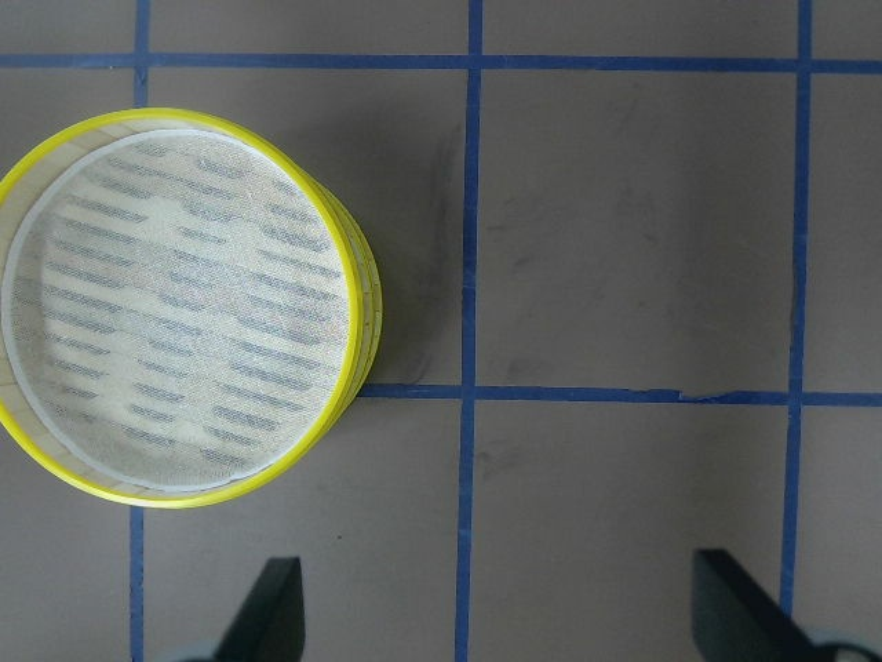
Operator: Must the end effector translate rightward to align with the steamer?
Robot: No
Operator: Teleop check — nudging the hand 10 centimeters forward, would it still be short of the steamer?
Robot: Yes
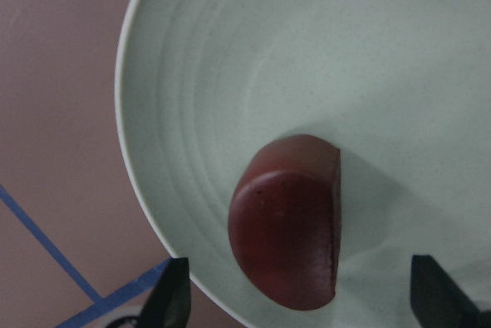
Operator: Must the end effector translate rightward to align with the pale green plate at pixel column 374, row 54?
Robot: Yes
